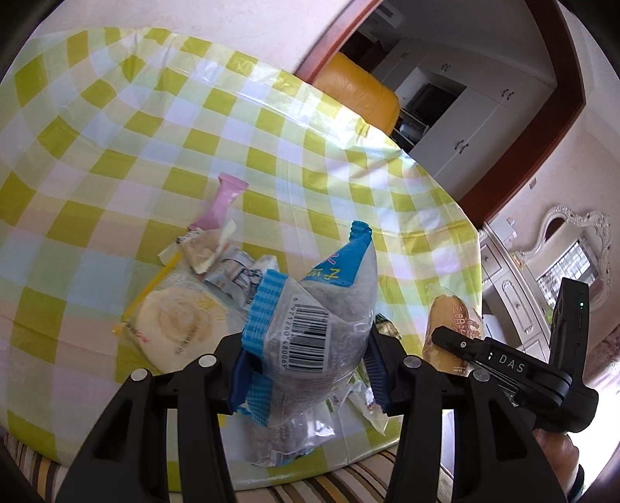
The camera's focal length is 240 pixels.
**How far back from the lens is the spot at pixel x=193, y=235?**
approximately 0.205 meters

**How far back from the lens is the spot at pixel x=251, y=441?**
approximately 0.141 meters

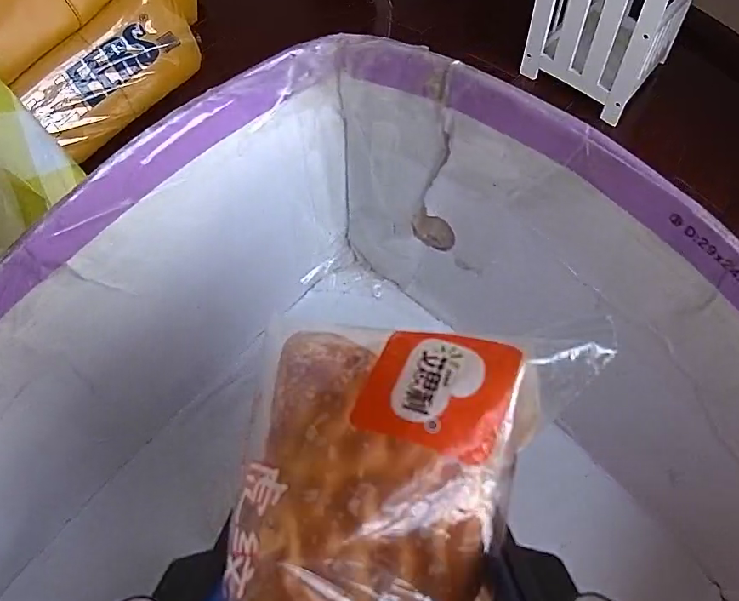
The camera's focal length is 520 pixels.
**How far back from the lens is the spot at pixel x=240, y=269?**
approximately 0.177 meters

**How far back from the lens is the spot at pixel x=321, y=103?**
approximately 0.144 meters

